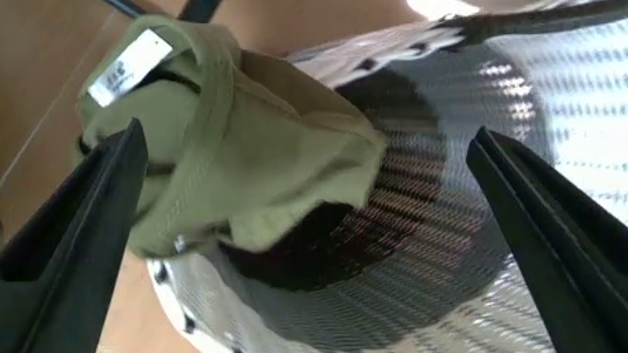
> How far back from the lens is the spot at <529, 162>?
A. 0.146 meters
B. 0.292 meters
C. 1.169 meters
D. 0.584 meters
A
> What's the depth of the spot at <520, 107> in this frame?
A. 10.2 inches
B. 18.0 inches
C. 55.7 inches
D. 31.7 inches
B
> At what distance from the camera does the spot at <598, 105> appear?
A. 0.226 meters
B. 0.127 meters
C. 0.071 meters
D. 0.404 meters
D
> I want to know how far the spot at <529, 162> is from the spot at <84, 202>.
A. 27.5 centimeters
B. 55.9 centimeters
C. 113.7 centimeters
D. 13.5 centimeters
D
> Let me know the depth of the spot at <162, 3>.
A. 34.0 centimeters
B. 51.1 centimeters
B
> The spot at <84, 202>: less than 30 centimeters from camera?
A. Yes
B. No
A
